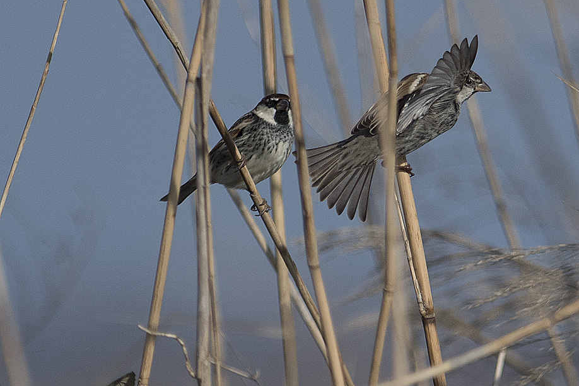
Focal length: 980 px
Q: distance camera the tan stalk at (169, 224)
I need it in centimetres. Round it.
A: 53 cm
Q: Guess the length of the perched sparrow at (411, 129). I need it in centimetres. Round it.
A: 15 cm
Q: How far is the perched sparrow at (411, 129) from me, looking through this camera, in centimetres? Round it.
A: 65 cm
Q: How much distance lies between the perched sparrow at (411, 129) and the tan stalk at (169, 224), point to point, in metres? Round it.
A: 0.19 m
